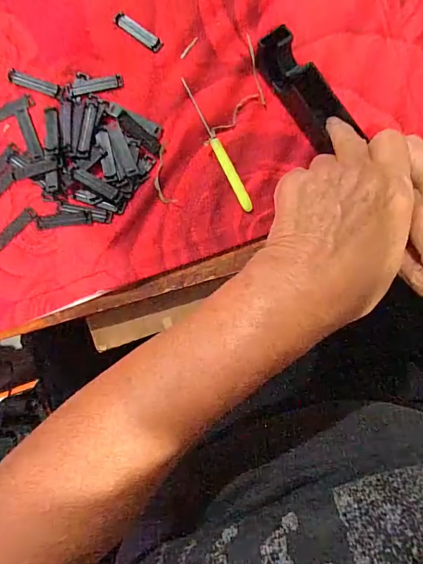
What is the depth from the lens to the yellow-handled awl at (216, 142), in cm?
31.8
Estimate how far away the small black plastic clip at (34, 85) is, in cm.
32.4
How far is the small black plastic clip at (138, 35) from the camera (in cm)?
32.3
